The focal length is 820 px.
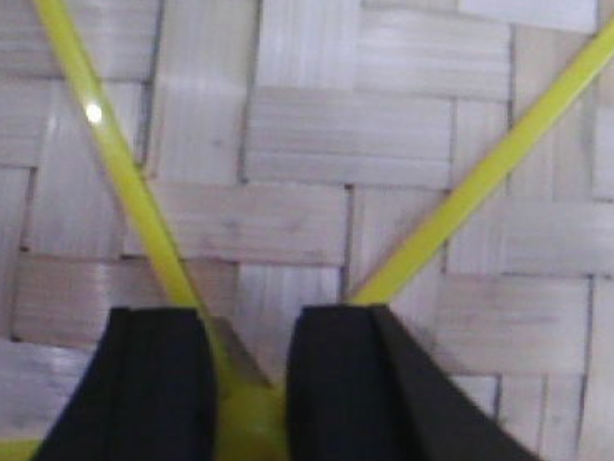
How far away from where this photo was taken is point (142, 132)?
4.95 inches

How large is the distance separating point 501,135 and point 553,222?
0.016 m

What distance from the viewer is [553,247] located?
0.443 ft

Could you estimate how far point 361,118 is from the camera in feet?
0.418

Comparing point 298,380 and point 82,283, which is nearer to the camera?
point 298,380

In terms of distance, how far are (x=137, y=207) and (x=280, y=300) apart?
0.026 meters

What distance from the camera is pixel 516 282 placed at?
13.5cm

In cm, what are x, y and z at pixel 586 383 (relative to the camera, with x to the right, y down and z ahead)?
(4.4, 2.4, 13.9)

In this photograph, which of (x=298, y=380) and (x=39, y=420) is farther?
(x=39, y=420)

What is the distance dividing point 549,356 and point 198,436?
7.0cm

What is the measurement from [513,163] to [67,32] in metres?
0.073

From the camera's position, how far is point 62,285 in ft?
0.420

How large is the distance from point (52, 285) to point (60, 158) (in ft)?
0.066

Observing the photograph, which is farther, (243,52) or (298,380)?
(243,52)

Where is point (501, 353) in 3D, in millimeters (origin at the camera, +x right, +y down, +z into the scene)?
(30, 19, 135)

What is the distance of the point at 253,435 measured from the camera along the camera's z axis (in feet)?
0.362

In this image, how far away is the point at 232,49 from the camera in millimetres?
124

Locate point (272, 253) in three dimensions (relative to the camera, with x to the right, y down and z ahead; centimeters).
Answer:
(-0.5, 0.3, 12.3)

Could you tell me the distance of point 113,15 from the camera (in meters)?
0.122

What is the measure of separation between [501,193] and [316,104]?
1.28 inches

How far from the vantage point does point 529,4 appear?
132 millimetres
